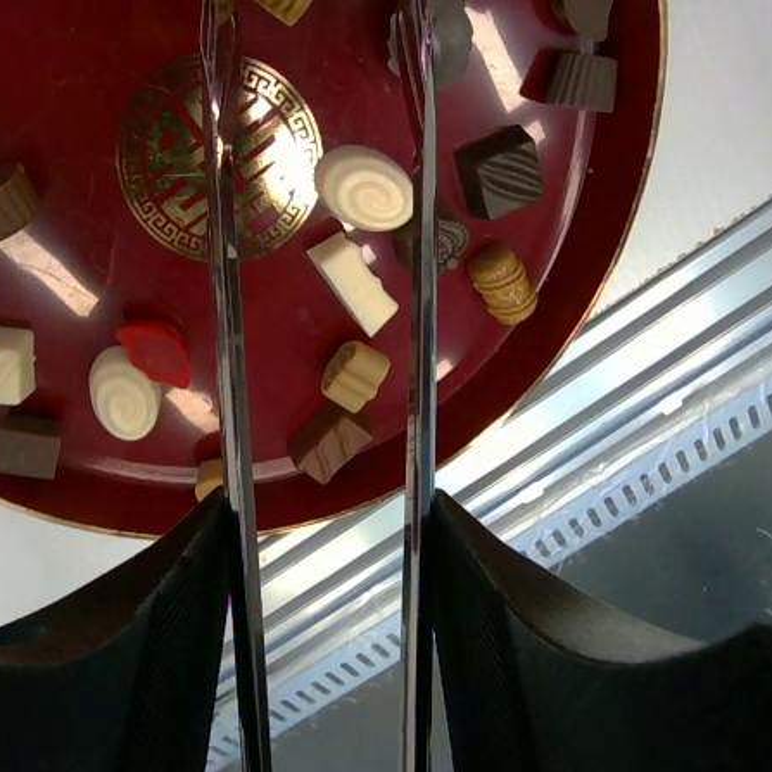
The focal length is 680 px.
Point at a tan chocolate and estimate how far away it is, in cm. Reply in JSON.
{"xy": [335, 436], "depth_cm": 28.6}
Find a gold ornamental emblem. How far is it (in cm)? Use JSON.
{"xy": [278, 147], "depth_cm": 23.3}
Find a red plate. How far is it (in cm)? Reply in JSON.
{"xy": [37, 78], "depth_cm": 20.7}
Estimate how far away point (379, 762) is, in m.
0.464
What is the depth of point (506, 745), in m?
0.072
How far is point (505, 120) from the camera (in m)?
0.244
